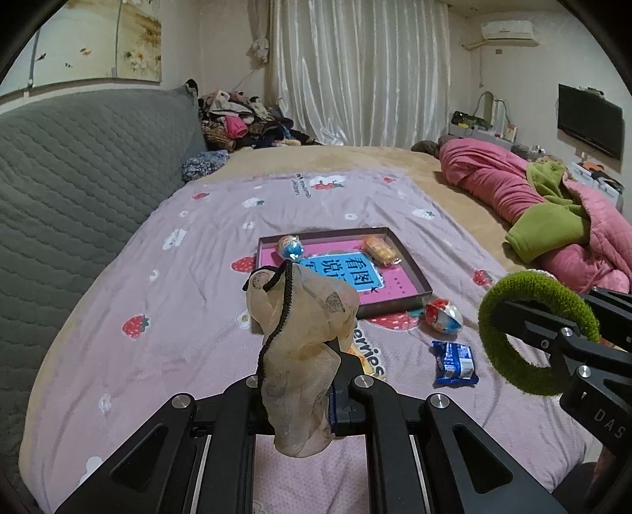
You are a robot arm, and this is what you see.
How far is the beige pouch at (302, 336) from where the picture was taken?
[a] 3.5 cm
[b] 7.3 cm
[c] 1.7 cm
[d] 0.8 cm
b
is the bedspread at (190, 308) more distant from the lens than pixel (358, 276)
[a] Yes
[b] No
b
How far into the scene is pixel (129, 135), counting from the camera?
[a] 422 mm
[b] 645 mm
b
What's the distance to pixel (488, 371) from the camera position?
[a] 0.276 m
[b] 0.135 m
a
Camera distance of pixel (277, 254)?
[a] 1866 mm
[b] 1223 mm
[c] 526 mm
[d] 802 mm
c
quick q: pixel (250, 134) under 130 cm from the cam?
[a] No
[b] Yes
a
